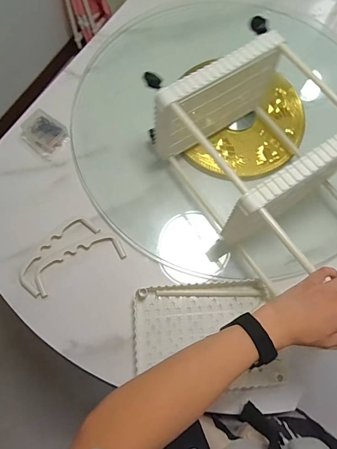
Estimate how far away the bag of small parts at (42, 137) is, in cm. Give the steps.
Edge pixels: (29, 116), (60, 147)
Actual size ≈ 10.3 cm
Apparent size = √((60 − 29)² + (147 − 116)²) = 44 px
Focal length ≈ 340 px
Depth = focal length × actual size / apparent size = 340 × 10.3 / 44 = 79.6 cm
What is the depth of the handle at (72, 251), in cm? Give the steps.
Edge pixels: (34, 282), (119, 240)
Actual size ≈ 19.6 cm
Apparent size = √((119 − 34)² + (282 − 240)²) = 95 px
Depth = focal length × actual size / apparent size = 340 × 19.6 / 95 = 70.1 cm
